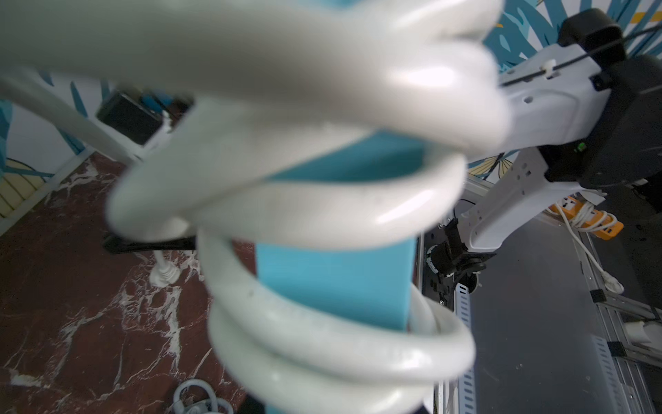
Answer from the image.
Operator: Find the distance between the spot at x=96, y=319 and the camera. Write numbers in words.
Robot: Three hundred forty-three millimetres.
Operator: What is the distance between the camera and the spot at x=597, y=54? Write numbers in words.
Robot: One hundred eighty-one millimetres.
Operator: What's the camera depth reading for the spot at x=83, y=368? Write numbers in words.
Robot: Three hundred sixteen millimetres.
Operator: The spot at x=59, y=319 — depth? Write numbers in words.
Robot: Three hundred thirty-two millimetres.
